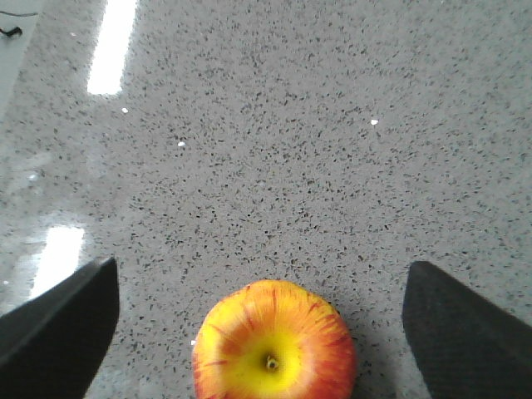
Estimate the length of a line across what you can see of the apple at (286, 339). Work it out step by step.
True size ≈ 6.6 cm
Endpoints: (195, 339), (352, 339)
Size in the image = 352 - 195 = 157 px
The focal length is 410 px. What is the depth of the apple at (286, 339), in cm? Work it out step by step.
Depth = focal length × true size / size in the image = 410 × 6.6 / 157 = 17.2 cm
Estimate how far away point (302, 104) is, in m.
0.290
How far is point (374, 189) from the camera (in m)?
0.262
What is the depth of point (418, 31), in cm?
31.9
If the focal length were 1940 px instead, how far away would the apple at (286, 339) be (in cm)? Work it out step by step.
Depth = focal length × true size / size in the image = 1940 × 6.6 / 157 = 81.6 cm
